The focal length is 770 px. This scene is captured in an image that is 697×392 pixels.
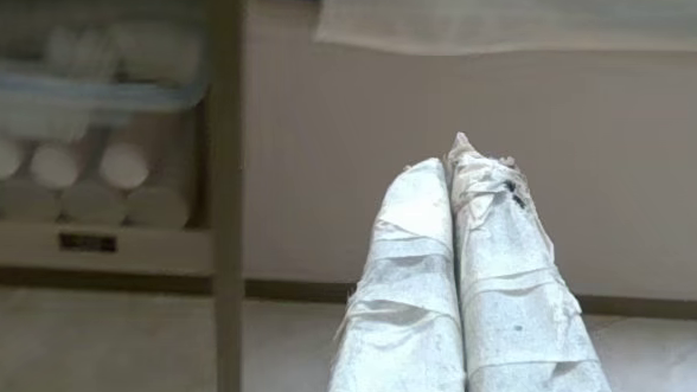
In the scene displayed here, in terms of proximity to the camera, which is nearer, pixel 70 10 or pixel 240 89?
pixel 240 89

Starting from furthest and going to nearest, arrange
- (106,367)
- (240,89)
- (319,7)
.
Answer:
1. (106,367)
2. (319,7)
3. (240,89)

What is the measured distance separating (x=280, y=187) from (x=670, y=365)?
1.892 feet

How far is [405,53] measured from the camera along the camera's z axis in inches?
30.53

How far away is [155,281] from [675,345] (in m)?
0.716

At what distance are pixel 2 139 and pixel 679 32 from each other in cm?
77.1

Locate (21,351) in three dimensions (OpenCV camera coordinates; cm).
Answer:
(-40.0, 19.2, 95.5)

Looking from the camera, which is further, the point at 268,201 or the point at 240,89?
the point at 268,201

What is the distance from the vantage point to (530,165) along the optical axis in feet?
2.877

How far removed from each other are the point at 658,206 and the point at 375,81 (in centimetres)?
39.3

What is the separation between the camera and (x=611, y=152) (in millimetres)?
864

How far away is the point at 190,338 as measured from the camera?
99.0cm

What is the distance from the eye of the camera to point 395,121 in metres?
0.835

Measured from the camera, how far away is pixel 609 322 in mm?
1047

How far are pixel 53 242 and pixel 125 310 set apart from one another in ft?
0.421

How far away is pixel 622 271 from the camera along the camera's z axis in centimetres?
99.6

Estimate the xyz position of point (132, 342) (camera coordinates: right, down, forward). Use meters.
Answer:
(-0.272, 0.187, 0.977)

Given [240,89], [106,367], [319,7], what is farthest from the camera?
[106,367]

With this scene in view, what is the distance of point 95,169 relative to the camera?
0.942 meters

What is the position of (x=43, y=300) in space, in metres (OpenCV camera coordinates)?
(-0.396, 0.137, 1.013)

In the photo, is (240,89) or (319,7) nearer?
(240,89)

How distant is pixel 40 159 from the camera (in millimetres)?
930

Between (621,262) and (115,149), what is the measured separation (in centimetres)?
65.1
